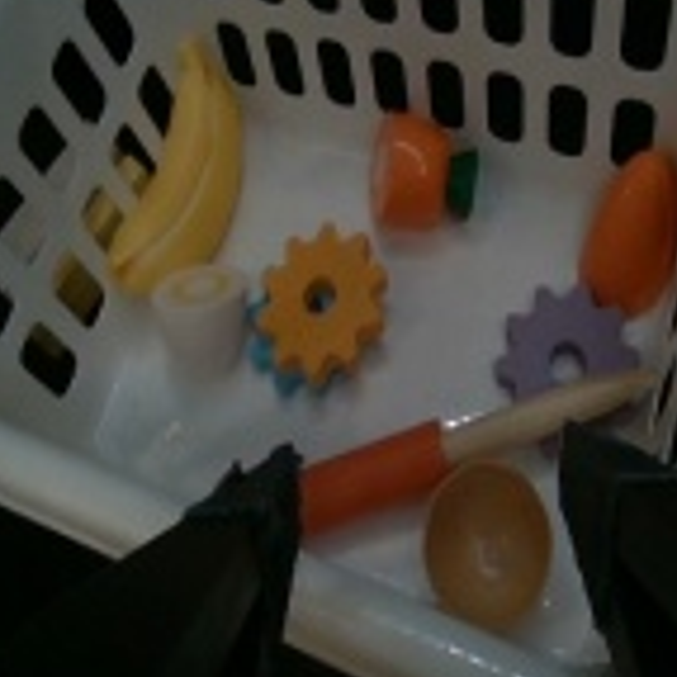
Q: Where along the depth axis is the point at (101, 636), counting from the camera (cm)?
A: 8.4 centimetres
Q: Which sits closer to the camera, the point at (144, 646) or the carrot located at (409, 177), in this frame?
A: the point at (144, 646)
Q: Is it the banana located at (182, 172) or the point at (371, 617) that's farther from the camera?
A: the banana located at (182, 172)
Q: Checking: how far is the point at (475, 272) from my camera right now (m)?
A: 0.308 metres
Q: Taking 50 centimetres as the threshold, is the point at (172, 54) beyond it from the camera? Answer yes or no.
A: no
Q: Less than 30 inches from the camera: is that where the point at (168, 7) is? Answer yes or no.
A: yes
